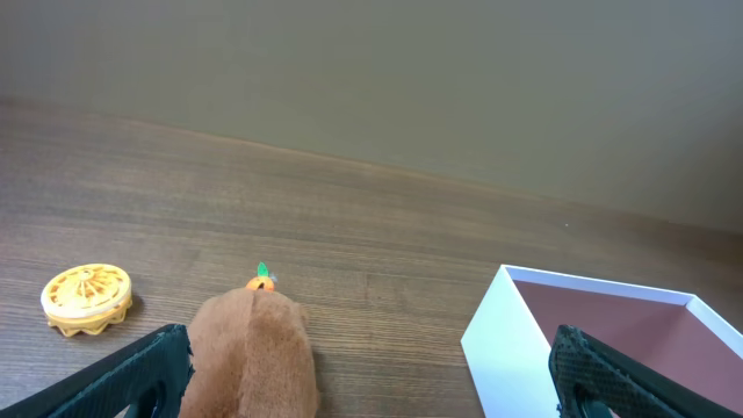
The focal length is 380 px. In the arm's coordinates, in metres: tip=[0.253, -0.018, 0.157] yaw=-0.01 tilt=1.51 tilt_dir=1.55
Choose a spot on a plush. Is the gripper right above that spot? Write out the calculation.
Plush: pixel (253, 381)
Going straight down, the gripper lands: below the image
Offset right in the image ≈ -0.034 m
Offset up in the image ≈ 0.050 m
Image right, in the arm's axes = (cos(yaw), sin(yaw)) = (cos(-0.01), sin(-0.01)) = (1.000, -0.010)
Image up, in the arm's axes = (-sin(yaw), cos(yaw)) = (0.010, 1.000)
Move = offset right · image right + offset up · image up = -0.034 · (1.000, -0.010) + 0.050 · (0.010, 1.000) = (-0.034, 0.050) m
New position = tip + move = (0.253, -0.018) + (-0.034, 0.050) = (0.219, 0.032) m
Distance to move = √((-0.034)² + 0.050²) = 0.060 m
Lined up (within 0.02 m)? 0.060 ≥ 0.02, so no
